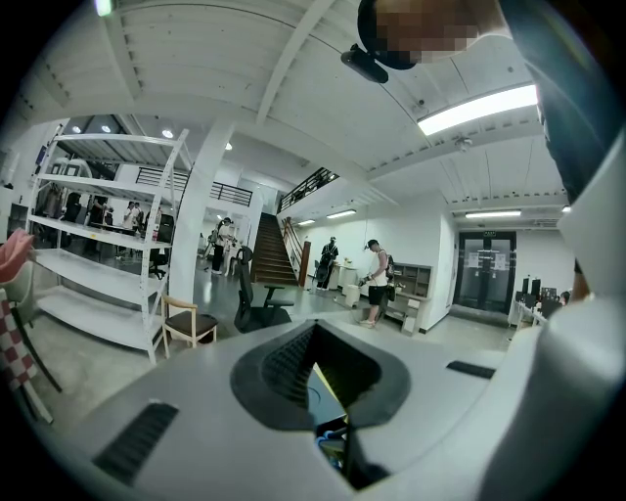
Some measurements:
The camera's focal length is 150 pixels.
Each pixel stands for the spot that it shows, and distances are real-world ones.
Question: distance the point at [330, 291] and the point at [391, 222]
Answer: 230.2 cm

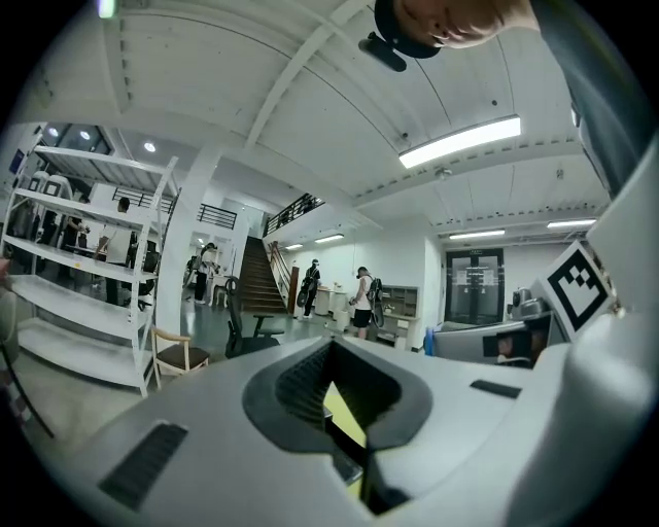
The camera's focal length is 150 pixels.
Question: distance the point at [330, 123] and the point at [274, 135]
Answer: 68.7 cm

